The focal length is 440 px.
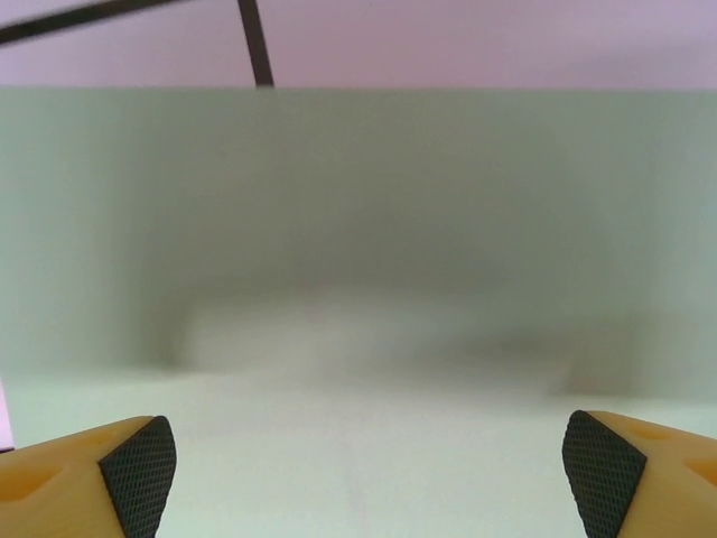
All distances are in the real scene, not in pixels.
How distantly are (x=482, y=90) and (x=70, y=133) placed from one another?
0.092m

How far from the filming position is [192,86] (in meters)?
0.096

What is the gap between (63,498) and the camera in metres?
0.062

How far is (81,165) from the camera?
0.102 metres

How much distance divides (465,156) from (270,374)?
6.9 centimetres

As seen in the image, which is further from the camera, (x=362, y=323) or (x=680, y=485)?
(x=362, y=323)

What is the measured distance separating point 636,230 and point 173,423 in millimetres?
122

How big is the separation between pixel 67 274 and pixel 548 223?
11.5cm

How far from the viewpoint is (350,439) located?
0.113 meters

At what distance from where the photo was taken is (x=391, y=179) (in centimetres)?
9.7

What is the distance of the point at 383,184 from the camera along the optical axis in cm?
9.7

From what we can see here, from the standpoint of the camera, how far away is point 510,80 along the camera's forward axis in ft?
0.295

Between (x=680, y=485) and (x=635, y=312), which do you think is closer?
(x=680, y=485)

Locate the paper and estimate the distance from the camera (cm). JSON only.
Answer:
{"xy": [359, 224], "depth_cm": 10.0}

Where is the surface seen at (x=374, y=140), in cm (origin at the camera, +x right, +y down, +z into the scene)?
(0.4, -2.9, 9.5)

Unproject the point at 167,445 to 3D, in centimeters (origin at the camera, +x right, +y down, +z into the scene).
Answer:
(-4.0, 3.6, 9.3)

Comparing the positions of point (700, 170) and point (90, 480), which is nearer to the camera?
point (90, 480)

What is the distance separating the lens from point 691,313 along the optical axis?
0.098 metres
